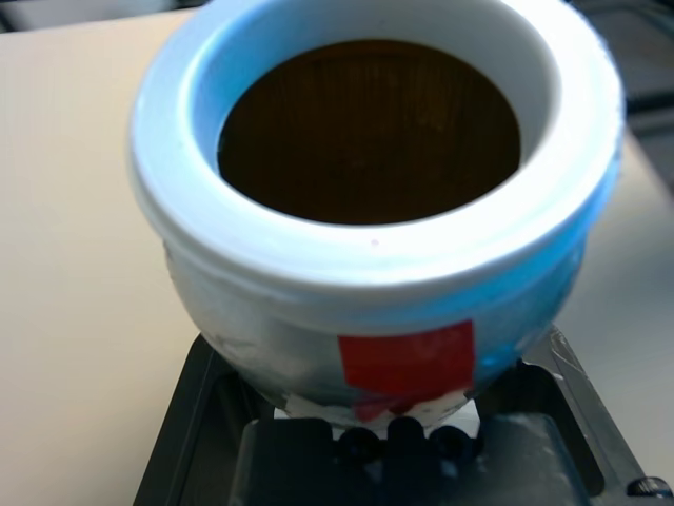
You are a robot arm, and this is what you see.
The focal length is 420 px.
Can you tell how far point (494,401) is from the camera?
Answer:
90mm
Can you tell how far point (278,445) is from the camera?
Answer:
60mm
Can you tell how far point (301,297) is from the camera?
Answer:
47mm
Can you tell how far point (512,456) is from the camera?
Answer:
58mm
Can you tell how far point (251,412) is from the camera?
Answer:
91mm
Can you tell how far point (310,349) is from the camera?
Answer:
55mm
